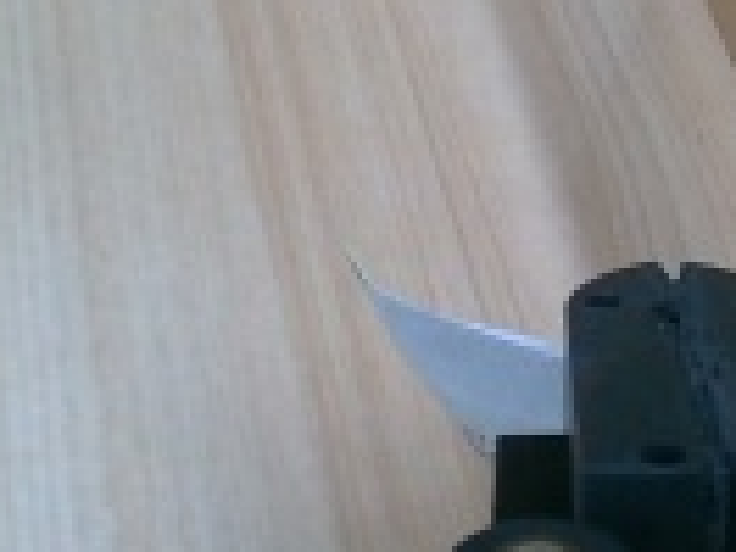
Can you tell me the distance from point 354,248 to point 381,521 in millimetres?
43

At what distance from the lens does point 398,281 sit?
17.9 cm

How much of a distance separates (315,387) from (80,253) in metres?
0.040

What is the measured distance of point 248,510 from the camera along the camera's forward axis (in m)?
0.160

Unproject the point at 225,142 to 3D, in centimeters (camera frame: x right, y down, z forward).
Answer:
(-2.1, -2.1, 19.3)

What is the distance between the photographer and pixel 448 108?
197 millimetres

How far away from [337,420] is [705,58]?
0.301ft

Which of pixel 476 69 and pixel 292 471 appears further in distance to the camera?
pixel 476 69

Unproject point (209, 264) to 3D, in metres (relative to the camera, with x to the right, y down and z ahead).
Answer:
(-0.022, -0.002, 0.181)

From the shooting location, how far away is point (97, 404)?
169 millimetres

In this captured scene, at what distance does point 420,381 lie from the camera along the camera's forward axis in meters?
0.168

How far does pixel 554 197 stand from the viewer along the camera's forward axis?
0.187 metres

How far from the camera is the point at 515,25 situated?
0.679 ft

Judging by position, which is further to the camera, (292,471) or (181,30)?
(181,30)

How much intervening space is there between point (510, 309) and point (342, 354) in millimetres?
25

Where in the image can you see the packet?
[471,365]

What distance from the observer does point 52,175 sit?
0.190 meters
